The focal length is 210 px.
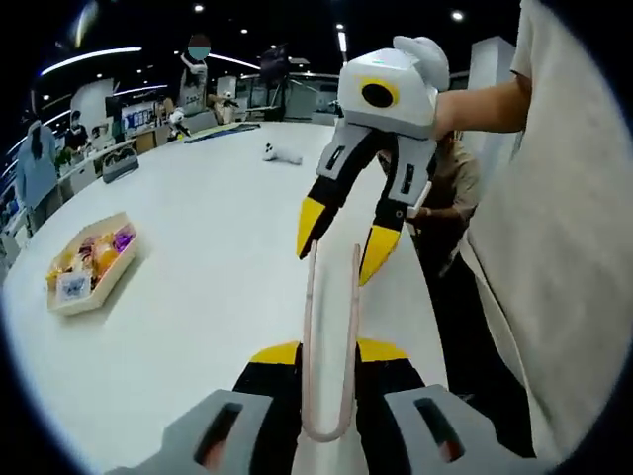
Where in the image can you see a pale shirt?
(564, 247)

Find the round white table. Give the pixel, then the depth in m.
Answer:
(218, 257), 0.229 m

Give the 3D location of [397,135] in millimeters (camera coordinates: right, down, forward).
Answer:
(63, -92, 152)

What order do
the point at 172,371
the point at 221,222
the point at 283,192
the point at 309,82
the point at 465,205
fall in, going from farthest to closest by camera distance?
the point at 309,82 → the point at 465,205 → the point at 283,192 → the point at 221,222 → the point at 172,371

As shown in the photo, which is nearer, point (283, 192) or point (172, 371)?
point (172, 371)

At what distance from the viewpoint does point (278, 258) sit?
0.24 m

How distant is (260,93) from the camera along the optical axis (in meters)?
4.40

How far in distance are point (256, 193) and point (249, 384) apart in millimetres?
359

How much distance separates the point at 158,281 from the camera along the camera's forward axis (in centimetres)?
18.4

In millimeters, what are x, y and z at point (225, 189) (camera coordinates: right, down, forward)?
(-197, -110, 379)

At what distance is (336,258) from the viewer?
0.829 ft

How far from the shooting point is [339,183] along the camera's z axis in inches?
6.58

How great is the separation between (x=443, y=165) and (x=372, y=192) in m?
0.63

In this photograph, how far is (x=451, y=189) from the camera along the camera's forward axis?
0.82 meters

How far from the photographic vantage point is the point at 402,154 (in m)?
0.15

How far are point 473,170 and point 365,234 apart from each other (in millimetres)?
797

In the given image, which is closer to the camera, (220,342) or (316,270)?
(220,342)

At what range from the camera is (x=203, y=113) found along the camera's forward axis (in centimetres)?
118.8

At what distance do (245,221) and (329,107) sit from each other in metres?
5.74
